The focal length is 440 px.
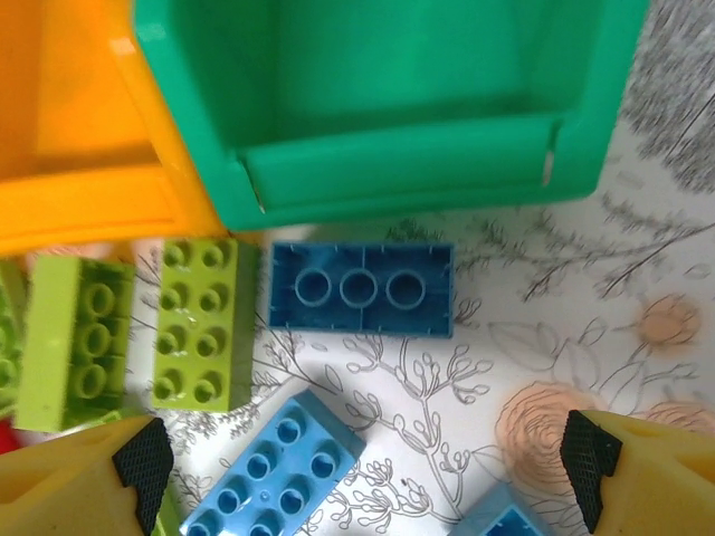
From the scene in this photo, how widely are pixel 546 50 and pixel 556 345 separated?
10.3 centimetres

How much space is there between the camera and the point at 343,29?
7.19 inches

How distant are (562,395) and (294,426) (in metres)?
0.095

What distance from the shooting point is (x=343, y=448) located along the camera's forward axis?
0.146m

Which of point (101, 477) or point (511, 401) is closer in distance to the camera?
point (101, 477)

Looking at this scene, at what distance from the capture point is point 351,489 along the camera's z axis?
163 mm

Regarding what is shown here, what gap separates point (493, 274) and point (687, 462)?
0.320 feet

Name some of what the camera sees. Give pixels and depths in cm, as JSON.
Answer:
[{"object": "dark blue brick", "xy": [360, 288], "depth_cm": 15.3}, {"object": "green bin", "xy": [391, 168], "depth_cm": 13.8}]

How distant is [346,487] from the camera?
0.163 metres

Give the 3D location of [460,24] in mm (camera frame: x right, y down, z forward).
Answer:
(40, -98, 174)

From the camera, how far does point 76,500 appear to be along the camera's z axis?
2.55 inches

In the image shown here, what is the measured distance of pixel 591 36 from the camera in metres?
0.115

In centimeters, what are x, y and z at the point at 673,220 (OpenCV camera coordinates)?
(11.1, -1.7, 15.3)

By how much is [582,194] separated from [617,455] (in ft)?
0.286

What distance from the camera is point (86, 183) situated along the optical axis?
153mm

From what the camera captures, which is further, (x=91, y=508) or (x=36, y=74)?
(x=36, y=74)

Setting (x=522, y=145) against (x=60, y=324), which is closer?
(x=522, y=145)

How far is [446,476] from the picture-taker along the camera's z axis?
15.7cm
